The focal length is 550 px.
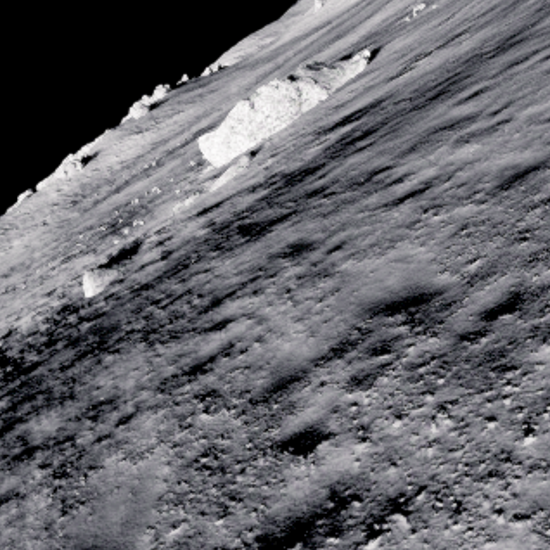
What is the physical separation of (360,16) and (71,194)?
46.3 m

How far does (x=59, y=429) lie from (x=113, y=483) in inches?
125

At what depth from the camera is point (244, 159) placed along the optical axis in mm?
23047

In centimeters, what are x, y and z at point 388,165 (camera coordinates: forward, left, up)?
(1121, -235, 233)

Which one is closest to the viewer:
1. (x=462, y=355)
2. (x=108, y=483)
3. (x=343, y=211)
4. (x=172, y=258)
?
(x=462, y=355)

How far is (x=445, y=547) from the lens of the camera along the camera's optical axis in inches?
154

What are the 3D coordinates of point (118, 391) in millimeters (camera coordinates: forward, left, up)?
(9966, 2646, -1865)

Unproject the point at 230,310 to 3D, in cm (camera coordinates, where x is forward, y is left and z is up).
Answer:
(991, 76, -53)

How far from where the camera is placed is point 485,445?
14.1 feet

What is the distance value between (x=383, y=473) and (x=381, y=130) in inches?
428

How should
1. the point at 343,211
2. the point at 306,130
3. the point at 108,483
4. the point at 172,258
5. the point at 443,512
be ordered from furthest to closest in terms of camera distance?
the point at 306,130
the point at 172,258
the point at 343,211
the point at 108,483
the point at 443,512

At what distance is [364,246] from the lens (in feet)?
28.3

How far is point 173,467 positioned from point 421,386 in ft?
10.4

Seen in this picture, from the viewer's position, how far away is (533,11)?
14.1 meters

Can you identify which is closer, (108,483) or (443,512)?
(443,512)

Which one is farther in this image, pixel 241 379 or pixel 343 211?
pixel 343 211

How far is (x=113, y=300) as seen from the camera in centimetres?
1696

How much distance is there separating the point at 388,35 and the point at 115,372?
28.2 meters

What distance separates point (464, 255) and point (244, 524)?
146 inches

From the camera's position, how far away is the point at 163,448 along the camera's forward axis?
291 inches

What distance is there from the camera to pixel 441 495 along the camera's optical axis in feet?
13.9

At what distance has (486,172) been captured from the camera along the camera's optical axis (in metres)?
8.03

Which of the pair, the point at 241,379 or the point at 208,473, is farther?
the point at 241,379
